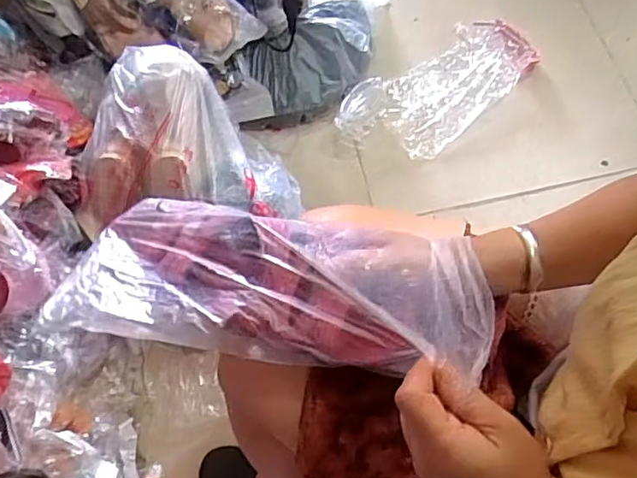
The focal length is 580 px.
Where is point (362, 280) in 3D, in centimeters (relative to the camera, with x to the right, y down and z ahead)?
(3.1, 2.9, 41.2)

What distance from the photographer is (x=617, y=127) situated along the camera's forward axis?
46.39 inches

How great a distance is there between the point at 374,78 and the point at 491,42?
0.297m

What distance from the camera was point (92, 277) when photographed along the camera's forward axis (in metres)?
0.500

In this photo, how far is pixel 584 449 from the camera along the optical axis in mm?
316

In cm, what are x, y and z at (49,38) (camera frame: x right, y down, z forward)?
(-47.9, -35.8, 104.7)

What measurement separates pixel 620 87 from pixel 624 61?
0.085 metres

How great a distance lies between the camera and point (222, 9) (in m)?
1.039

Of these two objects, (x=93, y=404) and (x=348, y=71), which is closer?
(x=93, y=404)

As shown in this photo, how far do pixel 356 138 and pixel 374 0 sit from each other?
0.382 m

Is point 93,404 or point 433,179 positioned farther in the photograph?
point 433,179

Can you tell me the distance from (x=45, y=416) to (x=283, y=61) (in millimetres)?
748

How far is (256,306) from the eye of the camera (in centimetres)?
43.5

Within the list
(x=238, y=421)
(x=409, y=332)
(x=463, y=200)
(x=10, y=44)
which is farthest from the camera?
(x=463, y=200)

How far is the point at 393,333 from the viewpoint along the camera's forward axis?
1.254ft

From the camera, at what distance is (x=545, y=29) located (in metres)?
1.265

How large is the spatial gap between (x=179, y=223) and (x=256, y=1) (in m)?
0.738

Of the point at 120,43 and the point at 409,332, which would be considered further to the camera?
the point at 120,43

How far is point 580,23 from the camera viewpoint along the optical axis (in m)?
1.292

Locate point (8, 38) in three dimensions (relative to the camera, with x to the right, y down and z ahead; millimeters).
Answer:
(-506, -328, 962)

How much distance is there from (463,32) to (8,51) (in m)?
0.904

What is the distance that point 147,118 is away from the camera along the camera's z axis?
0.864 meters

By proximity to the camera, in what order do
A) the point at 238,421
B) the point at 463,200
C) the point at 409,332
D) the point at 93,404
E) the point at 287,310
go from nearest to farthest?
the point at 409,332 → the point at 287,310 → the point at 238,421 → the point at 93,404 → the point at 463,200
